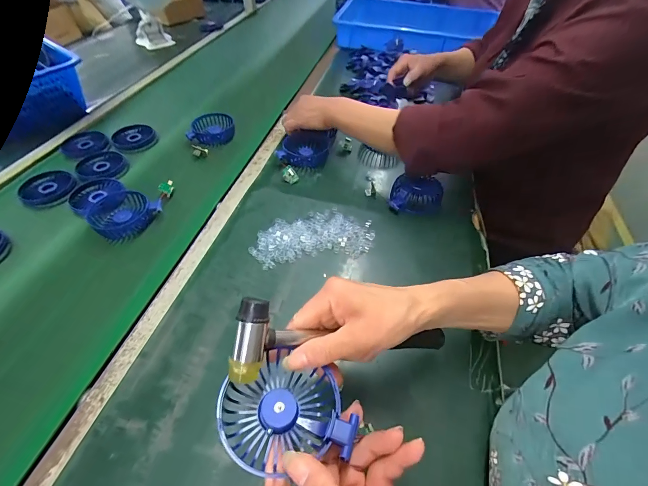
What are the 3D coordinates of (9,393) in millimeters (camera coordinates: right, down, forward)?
(-603, 289, 603)

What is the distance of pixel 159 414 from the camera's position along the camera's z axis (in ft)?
1.08

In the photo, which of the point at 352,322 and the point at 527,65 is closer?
the point at 352,322

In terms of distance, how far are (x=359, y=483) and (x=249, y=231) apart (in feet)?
1.18

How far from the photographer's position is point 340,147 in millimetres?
658

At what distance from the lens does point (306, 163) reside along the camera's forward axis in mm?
603

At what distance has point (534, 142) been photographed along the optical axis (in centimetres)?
47.2

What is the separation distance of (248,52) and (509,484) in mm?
1696

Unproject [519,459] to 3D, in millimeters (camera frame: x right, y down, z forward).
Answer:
(151, 168, 243)

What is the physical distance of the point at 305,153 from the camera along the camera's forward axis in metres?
0.62

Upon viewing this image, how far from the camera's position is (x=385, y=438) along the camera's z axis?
0.23m

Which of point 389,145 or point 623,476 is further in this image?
point 389,145

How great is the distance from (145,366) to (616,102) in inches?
27.39

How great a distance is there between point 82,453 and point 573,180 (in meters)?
0.78

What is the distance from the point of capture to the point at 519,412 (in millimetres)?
266

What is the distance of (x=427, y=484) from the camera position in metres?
0.31

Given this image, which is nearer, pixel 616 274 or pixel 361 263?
pixel 616 274

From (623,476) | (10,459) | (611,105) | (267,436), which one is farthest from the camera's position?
(10,459)

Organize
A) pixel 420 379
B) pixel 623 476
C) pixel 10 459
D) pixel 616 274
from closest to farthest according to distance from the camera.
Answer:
pixel 623 476, pixel 616 274, pixel 420 379, pixel 10 459

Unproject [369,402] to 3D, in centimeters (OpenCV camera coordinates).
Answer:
(5.2, 18.4, 36.2)

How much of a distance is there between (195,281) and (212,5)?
147.9 cm

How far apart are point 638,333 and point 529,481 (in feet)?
0.43

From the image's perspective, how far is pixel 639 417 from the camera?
0.19 m
